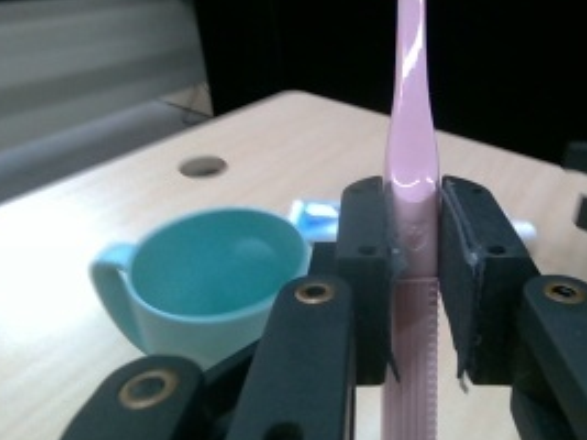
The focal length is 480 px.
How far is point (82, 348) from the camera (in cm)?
30.1
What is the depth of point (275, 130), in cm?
59.8
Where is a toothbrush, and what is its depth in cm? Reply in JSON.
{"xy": [410, 174], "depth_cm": 10.0}
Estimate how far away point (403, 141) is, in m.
0.103
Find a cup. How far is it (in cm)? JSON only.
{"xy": [190, 282], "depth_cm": 26.7}
